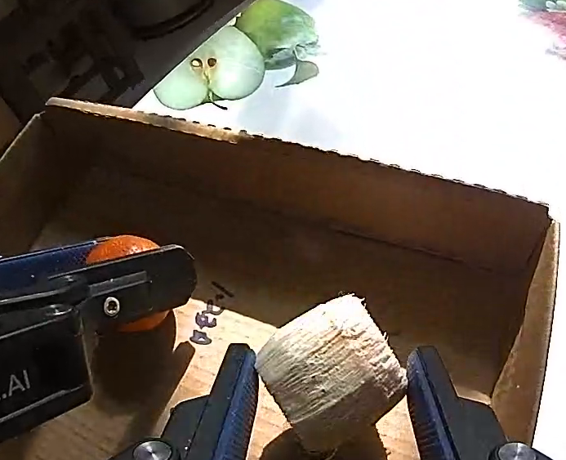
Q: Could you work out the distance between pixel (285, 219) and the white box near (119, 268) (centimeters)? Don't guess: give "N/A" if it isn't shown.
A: N/A
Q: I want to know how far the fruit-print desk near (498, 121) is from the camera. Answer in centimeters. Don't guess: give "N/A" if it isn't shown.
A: It's 19.5cm away.
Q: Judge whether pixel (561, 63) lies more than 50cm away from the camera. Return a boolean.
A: False
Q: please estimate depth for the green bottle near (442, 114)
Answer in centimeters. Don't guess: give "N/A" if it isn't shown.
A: N/A
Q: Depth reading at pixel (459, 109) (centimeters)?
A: I'd say 20.4cm.
